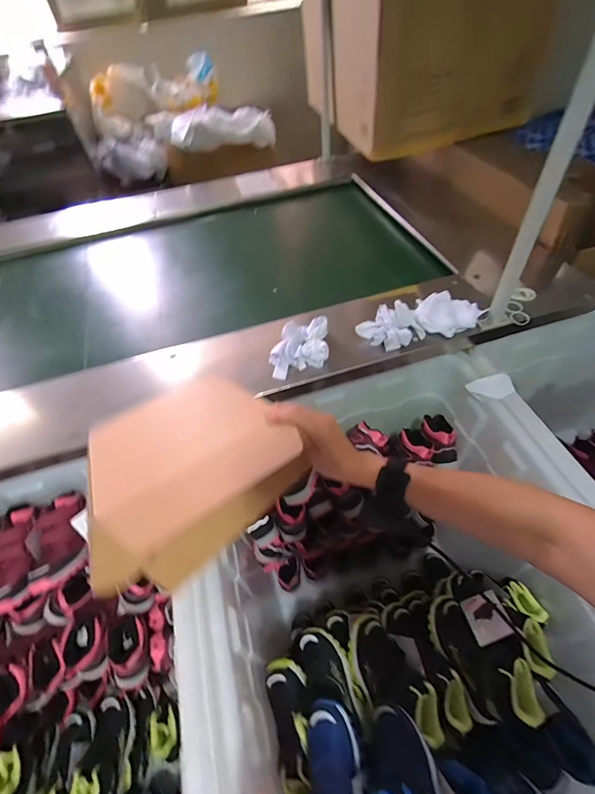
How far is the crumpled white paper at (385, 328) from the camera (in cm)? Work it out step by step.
Opposite edges: (358, 336), (415, 311)
Physical size ≈ 15.1 cm
Size in the image = √((415 - 358)² + (336 - 311)²) = 62 px
Focal length ≈ 370 px
Distance from the camera = focal length · physical size / size in the image = 370 · 15.1 / 62 = 90.1 cm
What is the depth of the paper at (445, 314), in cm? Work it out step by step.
Opposite edges: (414, 311), (485, 311)
Physical size ≈ 17.7 cm
Size in the image = 485 - 414 = 71 px
Distance from the camera = focal length · physical size / size in the image = 370 · 17.7 / 71 = 92.2 cm
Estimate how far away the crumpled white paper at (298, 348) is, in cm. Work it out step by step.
Opposite edges: (287, 322), (286, 379)
Physical size ≈ 13.6 cm
Size in the image = √((287 - 286)² + (379 - 322)²) = 57 px
Distance from the camera = focal length · physical size / size in the image = 370 · 13.6 / 57 = 88.3 cm
